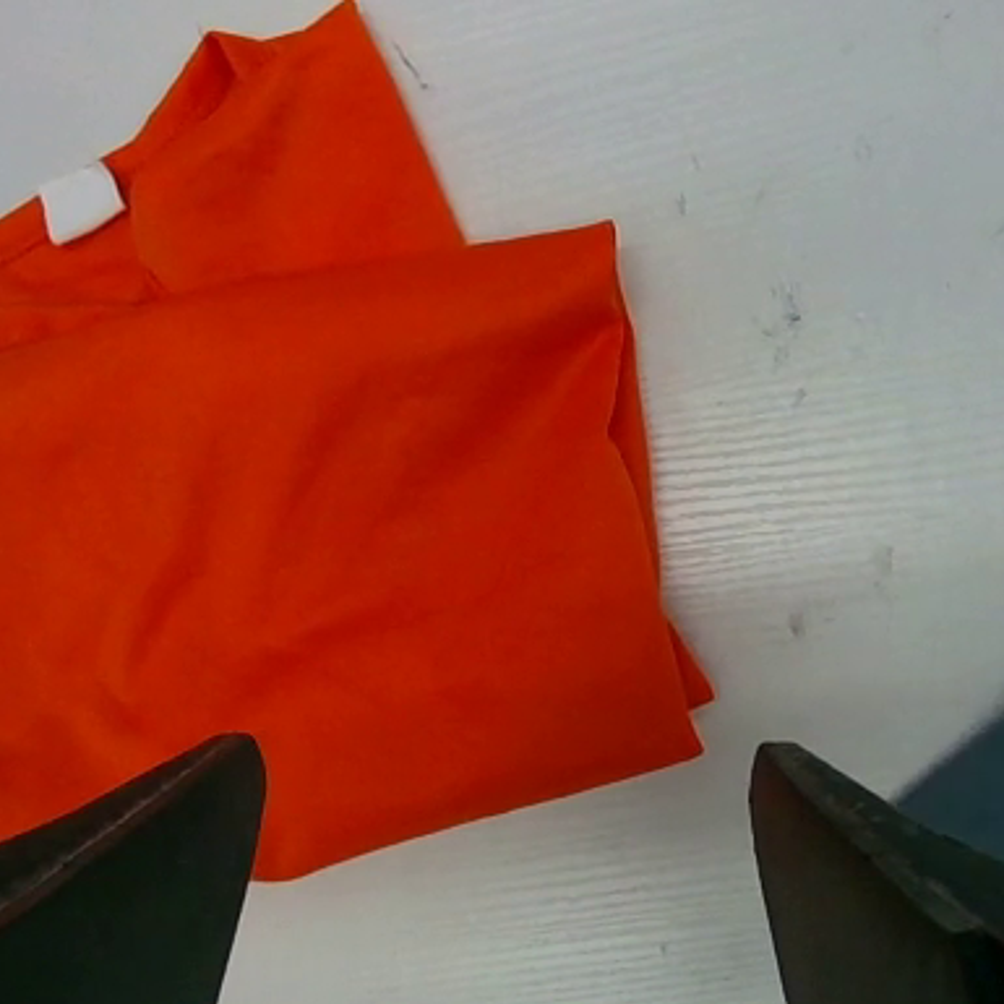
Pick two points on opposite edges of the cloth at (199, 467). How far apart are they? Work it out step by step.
True span ≈ 22.0 cm
Edge pixels: (107, 157), (319, 866)
Span in the image = sqrt((319 - 107)^2 + (866 - 157)^2) = 740 px
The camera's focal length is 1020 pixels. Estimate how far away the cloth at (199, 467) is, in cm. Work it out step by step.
Distance from the camera = focal length * true span / span in the image = 1020 * 22.0 / 740 = 30.3 cm
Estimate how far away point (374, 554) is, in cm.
28.1
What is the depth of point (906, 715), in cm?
28.1
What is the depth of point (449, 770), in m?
0.27
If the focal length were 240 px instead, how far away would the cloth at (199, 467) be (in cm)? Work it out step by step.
Distance from the camera = focal length * true span / span in the image = 240 * 22.0 / 740 = 7.1 cm
